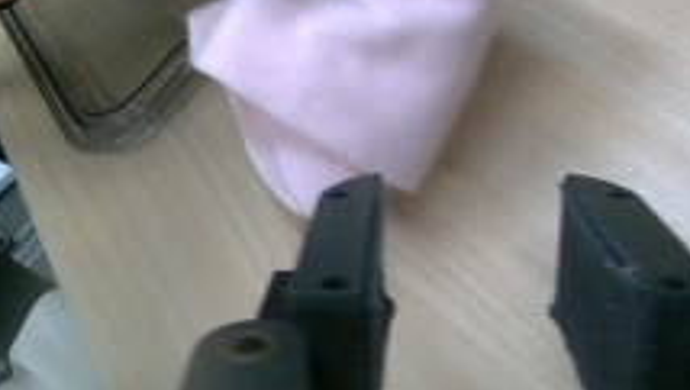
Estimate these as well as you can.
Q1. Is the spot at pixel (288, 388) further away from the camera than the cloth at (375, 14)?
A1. No

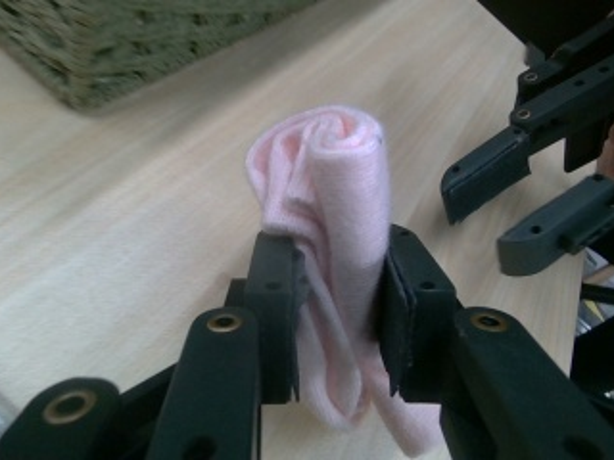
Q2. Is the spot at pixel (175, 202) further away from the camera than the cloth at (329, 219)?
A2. Yes

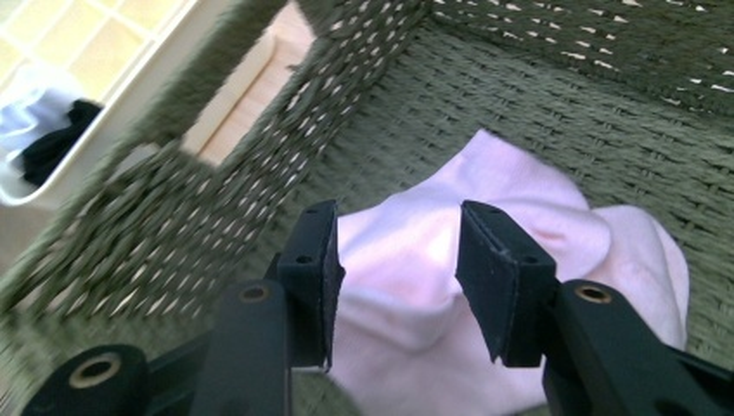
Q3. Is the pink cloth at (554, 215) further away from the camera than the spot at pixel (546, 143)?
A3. No

